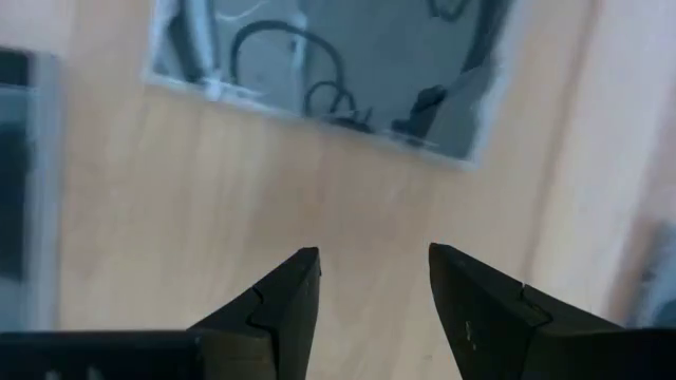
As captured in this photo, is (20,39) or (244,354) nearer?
(244,354)

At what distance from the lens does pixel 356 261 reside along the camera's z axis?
13.9 centimetres

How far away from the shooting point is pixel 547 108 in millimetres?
138

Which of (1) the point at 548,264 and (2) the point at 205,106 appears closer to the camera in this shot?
(2) the point at 205,106

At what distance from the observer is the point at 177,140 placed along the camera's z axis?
0.411 feet

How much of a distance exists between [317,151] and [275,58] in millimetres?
37

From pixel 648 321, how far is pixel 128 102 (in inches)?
9.34

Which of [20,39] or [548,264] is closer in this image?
[20,39]

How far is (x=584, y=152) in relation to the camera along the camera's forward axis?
143mm

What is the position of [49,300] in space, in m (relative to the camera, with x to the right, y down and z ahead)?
(-0.111, 0.041, 0.128)

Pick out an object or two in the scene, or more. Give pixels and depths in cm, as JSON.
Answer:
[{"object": "grey glossy case", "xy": [327, 79], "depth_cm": 12.8}]

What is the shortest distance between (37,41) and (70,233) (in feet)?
0.223

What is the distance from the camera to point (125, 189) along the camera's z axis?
0.413ft

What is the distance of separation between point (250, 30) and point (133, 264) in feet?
0.323

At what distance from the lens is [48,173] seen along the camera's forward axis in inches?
4.81

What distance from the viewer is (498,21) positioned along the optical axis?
0.430 feet

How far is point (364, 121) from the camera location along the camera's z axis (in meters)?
0.132

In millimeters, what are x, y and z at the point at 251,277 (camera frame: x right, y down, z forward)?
(-35, 33, 135)
